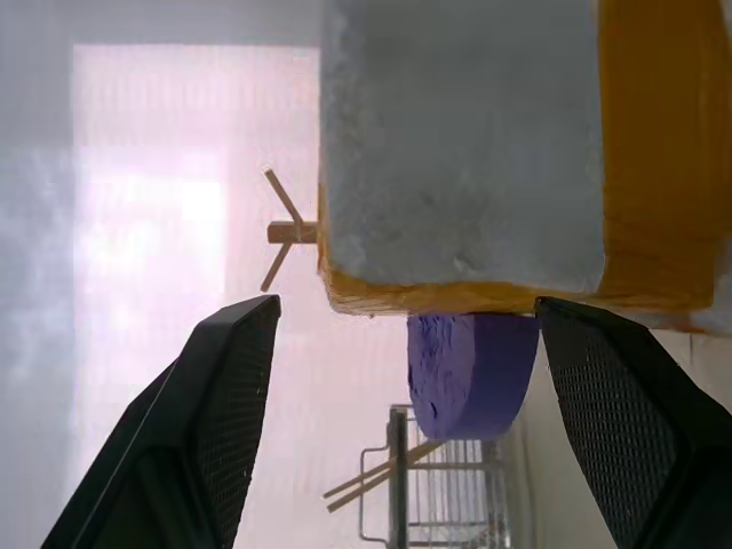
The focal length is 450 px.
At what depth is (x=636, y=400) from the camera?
0.067m

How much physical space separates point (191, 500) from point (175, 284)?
0.581 meters

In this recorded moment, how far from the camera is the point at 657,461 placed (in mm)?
62

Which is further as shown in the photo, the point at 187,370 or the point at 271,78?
the point at 271,78

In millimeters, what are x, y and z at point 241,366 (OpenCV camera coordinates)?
(-20, 15, 76)

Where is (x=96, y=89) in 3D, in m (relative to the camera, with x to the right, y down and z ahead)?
(-0.358, -0.251, 0.602)

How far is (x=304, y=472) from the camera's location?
0.586m

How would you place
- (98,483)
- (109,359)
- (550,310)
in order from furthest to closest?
(109,359)
(550,310)
(98,483)

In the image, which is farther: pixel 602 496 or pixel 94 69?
pixel 94 69

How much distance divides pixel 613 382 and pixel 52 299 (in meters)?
0.687

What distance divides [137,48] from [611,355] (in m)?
0.711

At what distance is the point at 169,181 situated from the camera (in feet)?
1.972

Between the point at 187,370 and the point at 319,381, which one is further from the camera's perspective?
the point at 319,381

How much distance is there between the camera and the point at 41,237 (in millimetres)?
593

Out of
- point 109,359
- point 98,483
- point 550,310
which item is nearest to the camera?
point 98,483

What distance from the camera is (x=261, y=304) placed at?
0.090 meters

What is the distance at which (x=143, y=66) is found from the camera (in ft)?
1.984

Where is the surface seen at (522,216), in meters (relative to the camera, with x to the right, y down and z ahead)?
(0.033, -0.013, 0.094)

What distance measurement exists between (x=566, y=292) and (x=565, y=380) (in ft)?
0.069

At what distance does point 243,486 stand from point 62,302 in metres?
0.637

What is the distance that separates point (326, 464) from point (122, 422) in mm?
569

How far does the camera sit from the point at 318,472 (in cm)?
58.6

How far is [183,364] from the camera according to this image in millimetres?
69
